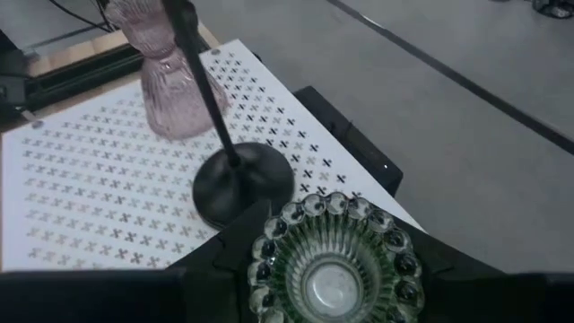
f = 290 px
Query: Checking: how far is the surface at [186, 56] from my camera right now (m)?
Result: About 0.114 meters.
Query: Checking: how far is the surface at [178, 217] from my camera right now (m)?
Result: About 0.193 meters.
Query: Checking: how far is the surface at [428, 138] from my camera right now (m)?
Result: About 1.511 meters.
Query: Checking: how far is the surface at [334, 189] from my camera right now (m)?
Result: About 0.195 meters.
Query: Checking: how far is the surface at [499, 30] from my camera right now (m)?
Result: About 2.034 meters.
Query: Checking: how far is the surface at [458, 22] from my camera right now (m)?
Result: About 2.133 meters.
